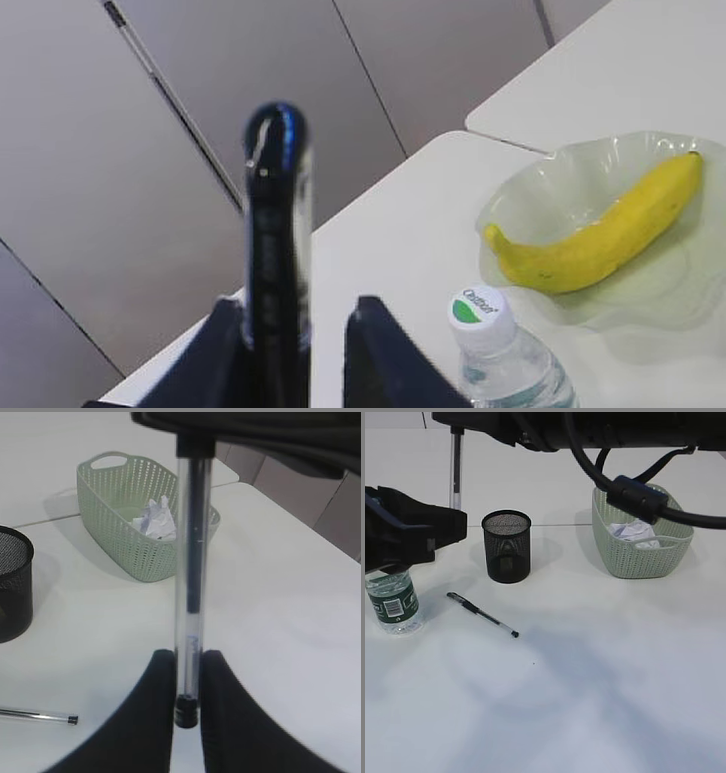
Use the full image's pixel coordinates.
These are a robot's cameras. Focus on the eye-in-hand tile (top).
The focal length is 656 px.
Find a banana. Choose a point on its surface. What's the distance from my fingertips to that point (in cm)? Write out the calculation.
Where the fingertips would meet: pixel (293, 317), depth ≈ 12.1 cm
Banana: pixel (599, 237), depth ≈ 54.3 cm
Ahead = object depth - fingertip depth = 54.3 - 12.1 = 42.2 cm
Right of the fingertips ≈ 24.6 cm
Down from the fingertips ≈ 2.2 cm
Distance = √(ahead² + right² + down²) = √(42.2² + 24.6² + 2.2²) = 48.9 cm
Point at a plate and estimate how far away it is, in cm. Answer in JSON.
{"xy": [566, 158], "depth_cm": 62.0}
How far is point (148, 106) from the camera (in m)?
1.239
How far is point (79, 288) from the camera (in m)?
1.295
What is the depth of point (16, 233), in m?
1.220
